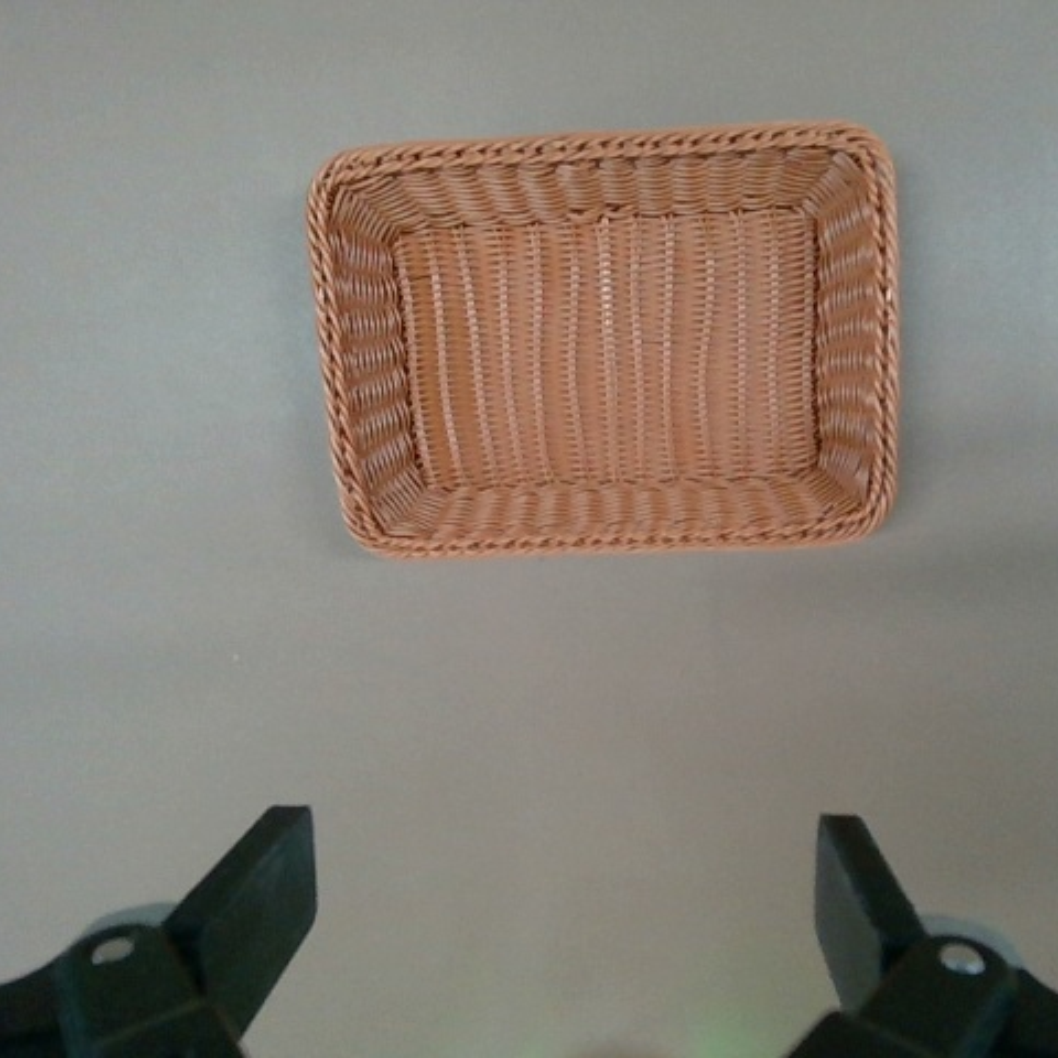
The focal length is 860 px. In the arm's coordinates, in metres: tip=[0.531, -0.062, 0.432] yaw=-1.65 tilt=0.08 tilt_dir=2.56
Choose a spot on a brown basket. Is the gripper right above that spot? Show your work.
Brown basket: at (602, 340)
Going straight down, the gripper lands at: (629, 543)
Error right in the image ≈ -0.016 m
Error up in the image ≈ 0.127 m
Image right, in the arm's axes = (cos(yaw), sin(yaw)) = (cos(-1.65), sin(-1.65)) = (-0.079, -0.997)
Image up, in the arm's axes = (-sin(yaw), cos(yaw)) = (0.997, -0.079)
Move = error right × image right + error up × image up = -0.016 × (-0.079, -0.997) + 0.127 × (0.997, -0.079) = (0.128, 0.006) m
New position = tip + move = (0.531, -0.062) + (0.128, 0.006) = (0.659, -0.056) m
Distance to move = √(0.128² + 0.006²) = 0.128 m
Lined up (within 0.02 m)? 0.128 ≥ 0.02, so no
